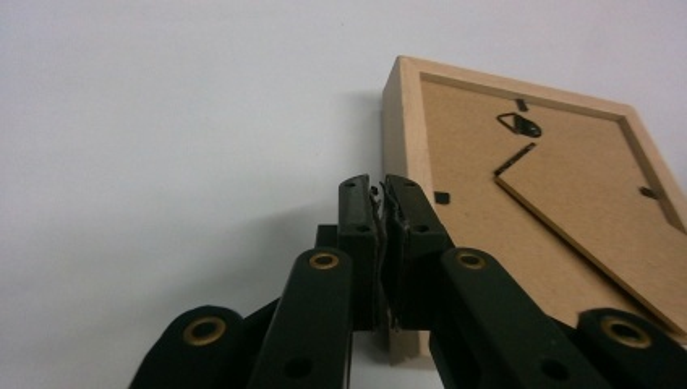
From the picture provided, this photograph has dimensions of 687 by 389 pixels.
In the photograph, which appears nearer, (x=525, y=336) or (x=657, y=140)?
(x=525, y=336)

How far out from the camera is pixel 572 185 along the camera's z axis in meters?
0.136

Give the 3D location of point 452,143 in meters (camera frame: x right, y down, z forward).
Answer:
(0.041, -0.019, 0.133)

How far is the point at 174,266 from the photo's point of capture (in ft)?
0.383

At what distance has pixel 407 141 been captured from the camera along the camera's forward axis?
0.388 ft

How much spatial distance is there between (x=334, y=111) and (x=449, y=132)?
0.057m

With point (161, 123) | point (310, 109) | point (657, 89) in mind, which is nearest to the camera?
point (161, 123)

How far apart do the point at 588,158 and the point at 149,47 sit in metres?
0.204

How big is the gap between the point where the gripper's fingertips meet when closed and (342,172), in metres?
0.042

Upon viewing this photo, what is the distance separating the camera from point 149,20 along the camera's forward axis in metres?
0.175

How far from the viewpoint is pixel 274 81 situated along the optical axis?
0.170m

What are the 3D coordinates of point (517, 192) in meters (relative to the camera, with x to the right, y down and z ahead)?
(0.058, -0.001, 0.118)

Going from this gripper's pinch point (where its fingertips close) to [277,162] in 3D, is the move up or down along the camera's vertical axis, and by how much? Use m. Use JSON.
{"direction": "up", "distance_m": 0.021}

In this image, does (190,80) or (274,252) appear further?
(190,80)

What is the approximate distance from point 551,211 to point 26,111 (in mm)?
197

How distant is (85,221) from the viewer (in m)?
0.119

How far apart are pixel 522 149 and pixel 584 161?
0.028 metres

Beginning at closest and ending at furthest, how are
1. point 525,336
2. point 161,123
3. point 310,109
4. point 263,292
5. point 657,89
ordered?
point 525,336, point 263,292, point 161,123, point 310,109, point 657,89

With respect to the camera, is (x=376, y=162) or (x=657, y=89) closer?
(x=376, y=162)

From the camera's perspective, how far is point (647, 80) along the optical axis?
0.242 metres

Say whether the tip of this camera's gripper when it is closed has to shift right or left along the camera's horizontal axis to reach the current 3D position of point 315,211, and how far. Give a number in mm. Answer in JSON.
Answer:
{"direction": "left", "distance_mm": 21}

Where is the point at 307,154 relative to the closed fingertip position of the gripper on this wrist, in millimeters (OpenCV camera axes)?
(-25, -25, 38)

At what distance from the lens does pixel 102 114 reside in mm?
142

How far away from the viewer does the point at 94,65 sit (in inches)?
6.05

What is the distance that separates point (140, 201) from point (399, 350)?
0.335 feet

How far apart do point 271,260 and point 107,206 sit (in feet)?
0.198

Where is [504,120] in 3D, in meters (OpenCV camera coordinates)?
(0.069, -0.032, 0.151)
